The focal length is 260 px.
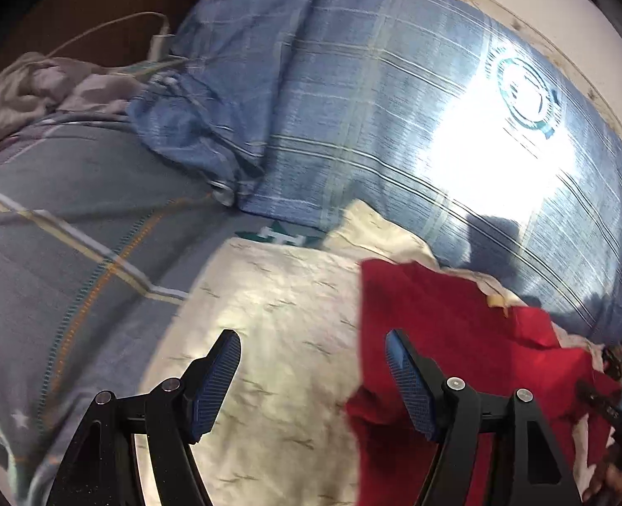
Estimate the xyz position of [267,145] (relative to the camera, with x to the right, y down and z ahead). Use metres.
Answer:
(-0.060, -0.148, 0.330)

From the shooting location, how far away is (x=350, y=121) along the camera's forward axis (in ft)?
0.994

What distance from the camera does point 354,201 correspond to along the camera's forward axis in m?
0.340

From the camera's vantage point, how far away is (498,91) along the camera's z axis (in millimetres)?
240

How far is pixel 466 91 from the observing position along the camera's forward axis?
0.257 meters

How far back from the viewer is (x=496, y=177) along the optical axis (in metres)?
0.283

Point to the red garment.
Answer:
[447, 335]

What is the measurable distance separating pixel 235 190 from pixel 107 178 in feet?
0.585

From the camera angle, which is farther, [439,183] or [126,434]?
[439,183]

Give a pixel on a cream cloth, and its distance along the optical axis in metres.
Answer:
(268, 314), 0.221 metres

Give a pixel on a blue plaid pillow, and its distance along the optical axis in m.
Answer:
(372, 127), 0.300 m

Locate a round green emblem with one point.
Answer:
[526,93]

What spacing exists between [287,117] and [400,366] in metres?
0.329

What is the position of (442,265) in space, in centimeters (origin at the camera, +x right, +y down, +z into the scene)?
(19.6, 1.7, 35.1)

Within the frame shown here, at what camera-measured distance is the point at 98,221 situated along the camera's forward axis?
0.555 feet

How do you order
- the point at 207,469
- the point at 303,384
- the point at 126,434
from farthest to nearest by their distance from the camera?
the point at 303,384
the point at 207,469
the point at 126,434

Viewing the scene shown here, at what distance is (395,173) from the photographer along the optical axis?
315mm

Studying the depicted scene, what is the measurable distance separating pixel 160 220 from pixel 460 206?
1.219 feet

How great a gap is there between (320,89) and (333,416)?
1.205 ft

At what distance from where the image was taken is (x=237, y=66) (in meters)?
0.274

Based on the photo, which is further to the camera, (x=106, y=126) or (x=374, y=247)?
(x=374, y=247)
